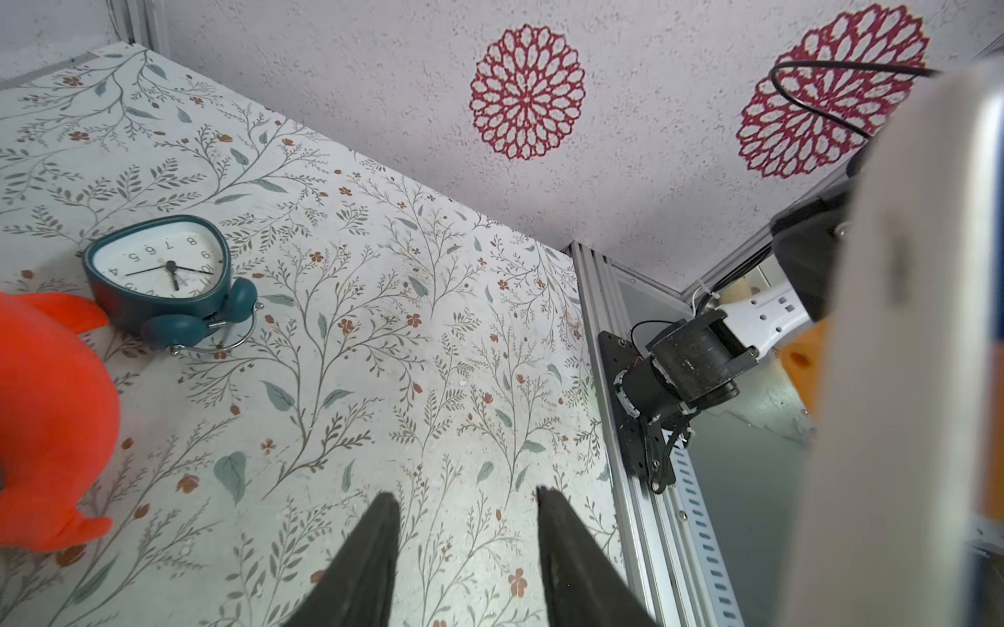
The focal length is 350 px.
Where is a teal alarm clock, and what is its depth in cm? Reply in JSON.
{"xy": [169, 297], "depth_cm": 25.0}
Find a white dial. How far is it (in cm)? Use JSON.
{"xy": [165, 262], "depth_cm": 26.0}
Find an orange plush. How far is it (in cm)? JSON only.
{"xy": [78, 384], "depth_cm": 20.0}
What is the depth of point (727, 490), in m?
0.459
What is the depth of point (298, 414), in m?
0.285
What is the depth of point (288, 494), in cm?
25.2
